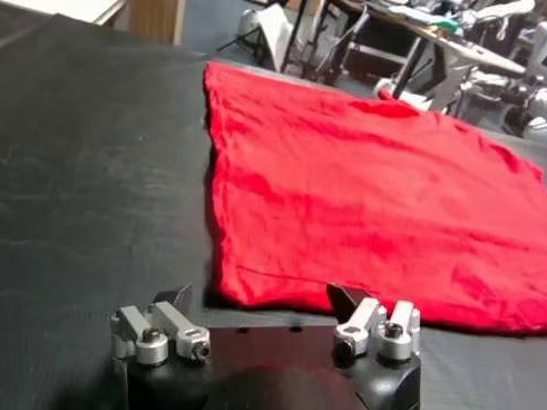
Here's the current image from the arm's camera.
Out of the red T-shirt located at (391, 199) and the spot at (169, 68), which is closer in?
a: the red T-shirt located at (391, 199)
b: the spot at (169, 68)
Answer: a
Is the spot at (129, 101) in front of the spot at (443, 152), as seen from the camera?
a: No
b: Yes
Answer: b
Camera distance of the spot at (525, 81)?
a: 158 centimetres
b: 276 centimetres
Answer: a
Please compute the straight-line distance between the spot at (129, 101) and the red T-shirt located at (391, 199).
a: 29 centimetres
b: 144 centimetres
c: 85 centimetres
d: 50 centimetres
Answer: a
